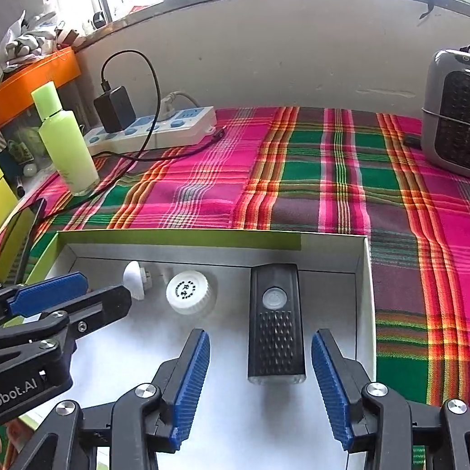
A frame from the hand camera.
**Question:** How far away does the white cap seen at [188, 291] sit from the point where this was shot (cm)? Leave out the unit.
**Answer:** 15.9

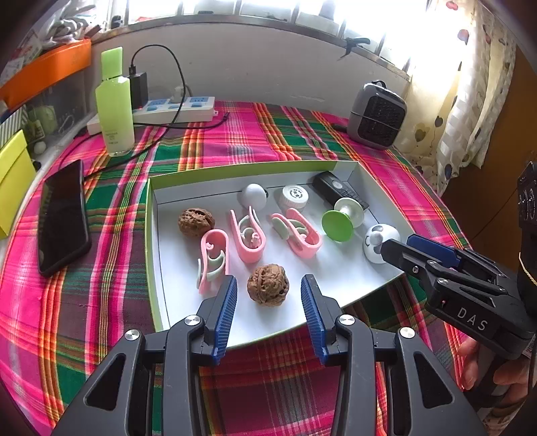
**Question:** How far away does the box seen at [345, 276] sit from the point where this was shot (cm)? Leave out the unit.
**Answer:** 17.4

